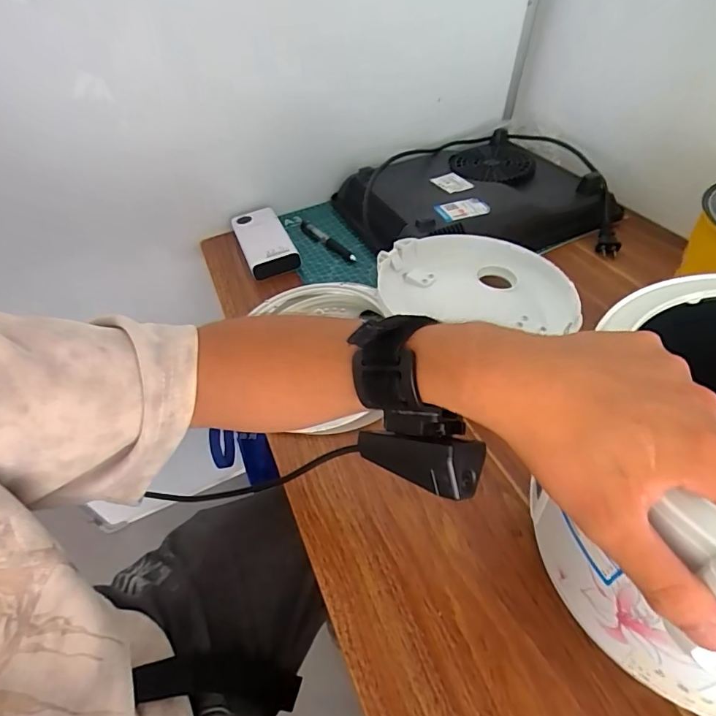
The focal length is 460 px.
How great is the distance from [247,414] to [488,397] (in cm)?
16.0

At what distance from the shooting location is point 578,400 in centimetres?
19.2

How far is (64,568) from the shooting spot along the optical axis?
27.5cm

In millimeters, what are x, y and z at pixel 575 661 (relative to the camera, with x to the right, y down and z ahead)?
(140, 195, 298)

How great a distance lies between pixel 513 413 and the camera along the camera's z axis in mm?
198

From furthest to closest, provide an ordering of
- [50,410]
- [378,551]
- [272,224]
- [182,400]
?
[272,224] → [378,551] → [182,400] → [50,410]

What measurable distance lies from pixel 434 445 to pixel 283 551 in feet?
1.231

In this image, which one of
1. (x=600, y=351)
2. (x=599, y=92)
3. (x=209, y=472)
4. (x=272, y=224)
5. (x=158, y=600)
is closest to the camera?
(x=600, y=351)

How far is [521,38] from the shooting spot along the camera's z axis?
661 mm

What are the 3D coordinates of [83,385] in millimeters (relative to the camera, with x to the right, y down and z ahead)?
(-157, 16, 264)

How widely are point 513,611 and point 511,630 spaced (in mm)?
12

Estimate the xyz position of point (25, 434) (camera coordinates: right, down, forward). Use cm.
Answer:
(-18.3, 4.2, 25.5)

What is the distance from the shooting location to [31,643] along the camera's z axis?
0.833 ft

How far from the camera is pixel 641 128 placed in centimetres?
82.3

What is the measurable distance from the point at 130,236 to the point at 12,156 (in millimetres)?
399

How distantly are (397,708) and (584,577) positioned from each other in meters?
0.141

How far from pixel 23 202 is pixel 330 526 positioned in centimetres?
147.4

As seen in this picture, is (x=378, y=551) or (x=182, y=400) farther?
(x=378, y=551)

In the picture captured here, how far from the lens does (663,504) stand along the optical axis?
0.606 ft

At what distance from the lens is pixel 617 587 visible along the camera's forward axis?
0.236 m

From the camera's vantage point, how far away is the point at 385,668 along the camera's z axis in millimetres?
300

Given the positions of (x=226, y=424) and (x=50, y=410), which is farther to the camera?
(x=226, y=424)

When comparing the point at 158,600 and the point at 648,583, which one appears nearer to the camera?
the point at 648,583
